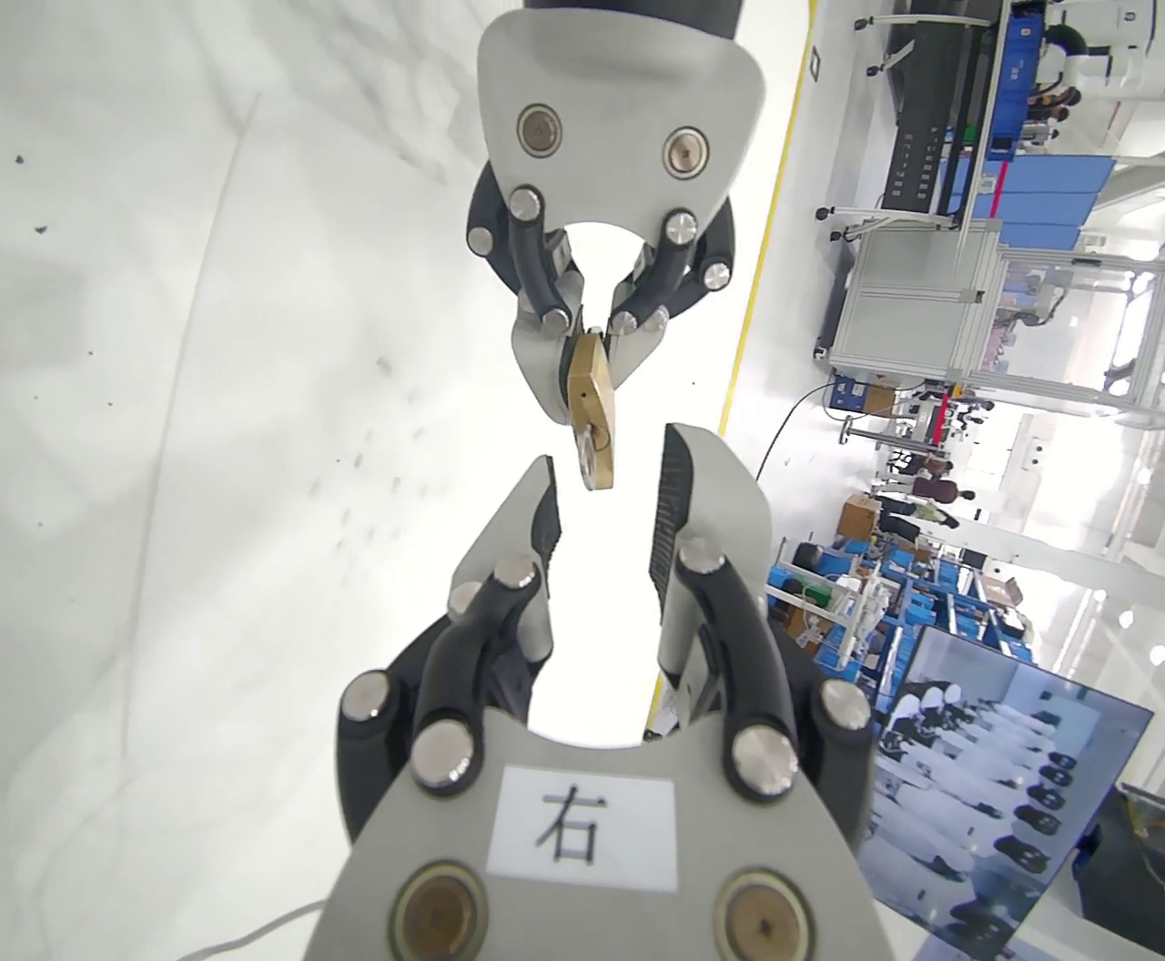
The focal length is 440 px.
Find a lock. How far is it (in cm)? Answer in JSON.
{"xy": [592, 381], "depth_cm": 13.5}
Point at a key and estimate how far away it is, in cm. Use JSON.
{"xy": [586, 457], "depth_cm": 14.8}
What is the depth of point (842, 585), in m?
3.209
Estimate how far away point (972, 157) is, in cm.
201.7
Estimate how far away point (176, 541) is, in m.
0.173
